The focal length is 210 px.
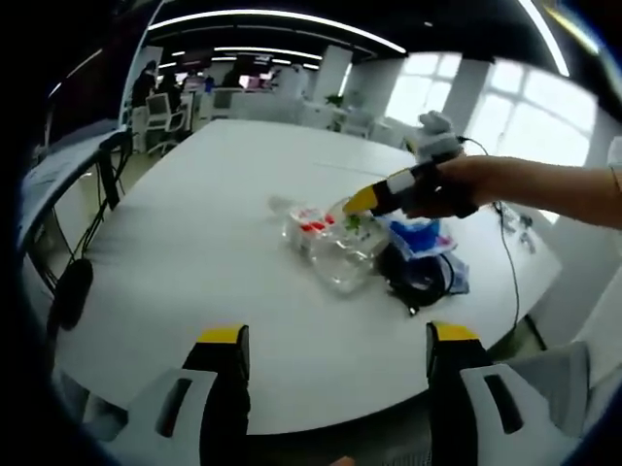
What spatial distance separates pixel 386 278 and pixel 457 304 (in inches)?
5.29

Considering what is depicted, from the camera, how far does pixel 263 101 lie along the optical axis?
0.941 m

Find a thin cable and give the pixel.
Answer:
(513, 262)

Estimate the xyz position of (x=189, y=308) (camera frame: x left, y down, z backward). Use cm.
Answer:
(14.9, 7.2, -17.0)

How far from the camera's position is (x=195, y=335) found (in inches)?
5.99

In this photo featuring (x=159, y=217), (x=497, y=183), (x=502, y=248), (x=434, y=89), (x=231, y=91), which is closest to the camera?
(x=497, y=183)

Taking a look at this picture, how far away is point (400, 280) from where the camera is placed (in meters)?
0.271

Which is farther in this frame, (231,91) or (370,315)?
(231,91)

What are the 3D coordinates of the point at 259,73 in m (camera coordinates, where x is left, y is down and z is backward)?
(1.135, -2.621, -2.320)

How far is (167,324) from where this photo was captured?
0.479ft

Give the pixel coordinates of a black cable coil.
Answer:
(420, 279)

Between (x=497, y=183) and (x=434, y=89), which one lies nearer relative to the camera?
(x=497, y=183)

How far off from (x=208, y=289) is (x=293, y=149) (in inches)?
21.81

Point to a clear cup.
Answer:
(352, 225)

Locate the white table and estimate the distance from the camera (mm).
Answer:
(194, 243), 236 mm

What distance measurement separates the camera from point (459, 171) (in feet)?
0.681

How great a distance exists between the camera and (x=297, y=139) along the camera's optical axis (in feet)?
2.454

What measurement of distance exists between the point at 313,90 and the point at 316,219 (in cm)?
557.5

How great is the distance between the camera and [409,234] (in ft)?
0.986

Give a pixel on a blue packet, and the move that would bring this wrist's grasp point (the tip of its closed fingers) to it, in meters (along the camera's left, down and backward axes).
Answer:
[420, 238], offset (-0.147, -0.052, -0.188)

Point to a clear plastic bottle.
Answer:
(309, 229)

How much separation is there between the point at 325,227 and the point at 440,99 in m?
3.790

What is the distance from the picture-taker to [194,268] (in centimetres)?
20.8
